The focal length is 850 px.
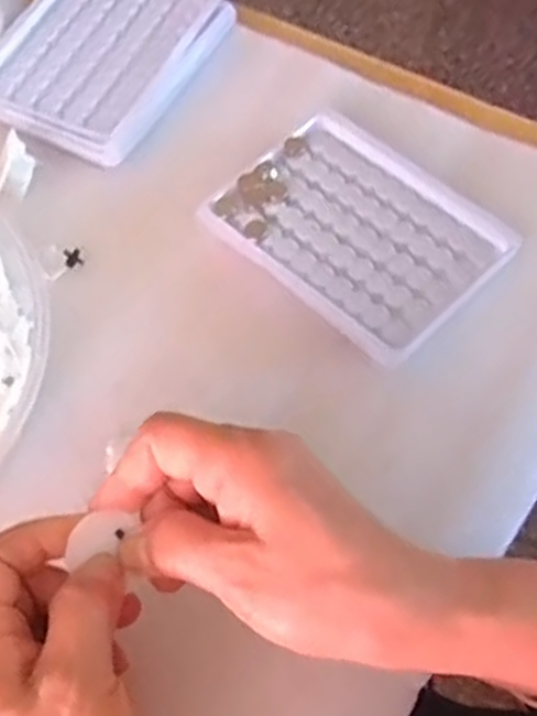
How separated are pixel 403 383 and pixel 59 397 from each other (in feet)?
0.524

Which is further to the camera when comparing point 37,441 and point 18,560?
point 37,441

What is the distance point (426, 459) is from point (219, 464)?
0.131 metres

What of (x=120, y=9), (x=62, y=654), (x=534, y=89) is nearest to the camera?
(x=62, y=654)

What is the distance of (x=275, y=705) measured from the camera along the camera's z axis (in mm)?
322

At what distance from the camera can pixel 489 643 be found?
276 mm

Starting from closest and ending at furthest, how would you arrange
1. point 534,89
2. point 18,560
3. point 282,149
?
1. point 18,560
2. point 282,149
3. point 534,89

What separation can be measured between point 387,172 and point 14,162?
19.0 cm

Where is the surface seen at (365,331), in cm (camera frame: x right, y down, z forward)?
(4.4, -1.0, 40.8)

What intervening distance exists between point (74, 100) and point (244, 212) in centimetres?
11.4

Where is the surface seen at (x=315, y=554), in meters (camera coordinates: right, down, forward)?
(0.015, 0.063, 0.267)

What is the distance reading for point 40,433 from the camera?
0.395m

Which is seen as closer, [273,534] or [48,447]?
[273,534]

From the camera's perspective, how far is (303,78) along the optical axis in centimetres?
51.2

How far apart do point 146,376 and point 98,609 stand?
15.4 cm

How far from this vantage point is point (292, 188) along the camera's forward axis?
45.3 centimetres

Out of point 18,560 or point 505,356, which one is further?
point 505,356

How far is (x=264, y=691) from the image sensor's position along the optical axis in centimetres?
32.4

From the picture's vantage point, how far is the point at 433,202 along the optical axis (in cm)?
45.1

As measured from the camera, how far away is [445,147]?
0.487 m

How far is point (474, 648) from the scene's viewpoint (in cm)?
27.4

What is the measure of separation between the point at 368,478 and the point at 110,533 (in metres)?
0.122

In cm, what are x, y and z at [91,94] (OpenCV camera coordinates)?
(-9.5, -13.6, 47.3)
